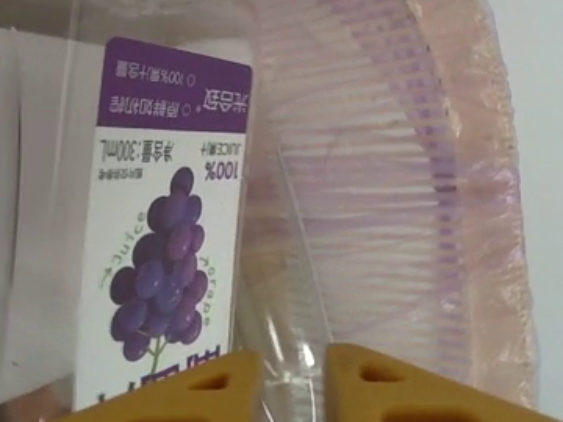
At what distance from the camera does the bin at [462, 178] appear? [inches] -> approximately 8.9 in
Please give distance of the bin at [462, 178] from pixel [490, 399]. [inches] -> approximately 6.3 in
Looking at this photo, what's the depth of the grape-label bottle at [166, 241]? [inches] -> approximately 6.0 in
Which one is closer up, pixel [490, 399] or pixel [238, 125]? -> pixel [490, 399]
